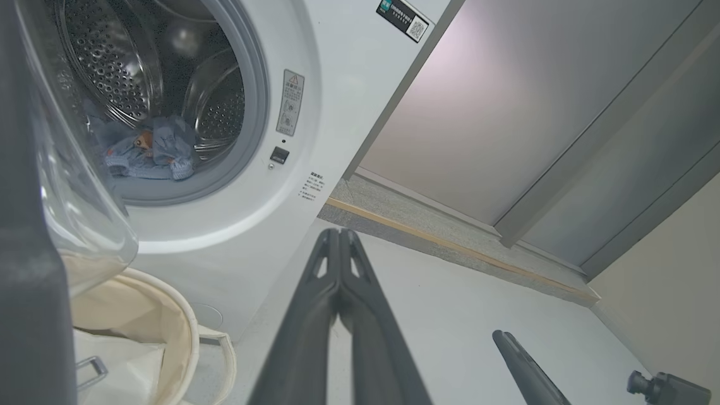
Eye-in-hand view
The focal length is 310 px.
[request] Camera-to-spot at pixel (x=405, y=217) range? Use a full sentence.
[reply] The spot at pixel (x=405, y=217) has a depth from the camera of 151.0 centimeters.
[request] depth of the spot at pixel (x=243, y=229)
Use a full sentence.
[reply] Seen from the camera, the spot at pixel (x=243, y=229) lies at a depth of 48.7 centimeters.
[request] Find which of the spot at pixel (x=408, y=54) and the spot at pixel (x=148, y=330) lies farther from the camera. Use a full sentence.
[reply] Given the spot at pixel (x=408, y=54) and the spot at pixel (x=148, y=330), the farther one from the lens is the spot at pixel (x=148, y=330).
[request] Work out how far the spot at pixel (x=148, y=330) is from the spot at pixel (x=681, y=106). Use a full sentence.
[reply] From the spot at pixel (x=148, y=330) to the spot at pixel (x=681, y=106) it is 248.4 centimeters.
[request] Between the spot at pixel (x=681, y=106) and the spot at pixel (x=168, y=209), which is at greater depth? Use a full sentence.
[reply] Of the spot at pixel (x=681, y=106) and the spot at pixel (x=168, y=209), the one farther from the camera is the spot at pixel (x=681, y=106).
